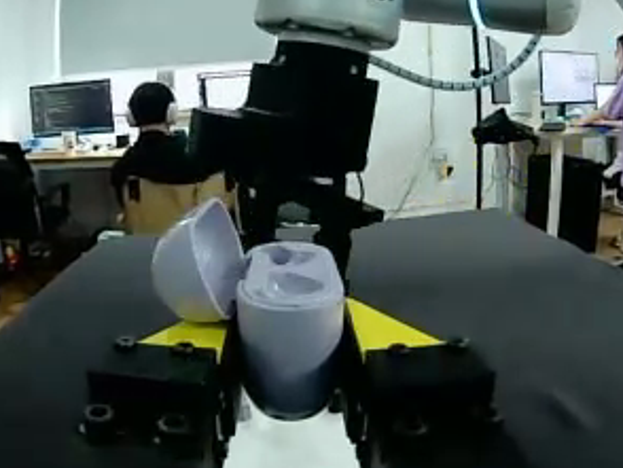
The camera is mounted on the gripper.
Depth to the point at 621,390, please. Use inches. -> 10.0 in
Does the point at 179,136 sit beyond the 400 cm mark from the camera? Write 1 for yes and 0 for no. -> 0
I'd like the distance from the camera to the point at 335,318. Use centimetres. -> 10.5 cm
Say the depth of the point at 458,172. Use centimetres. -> 305.0 cm
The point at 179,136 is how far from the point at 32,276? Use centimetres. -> 133.2 cm
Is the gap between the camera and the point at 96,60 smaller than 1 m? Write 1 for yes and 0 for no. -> 0
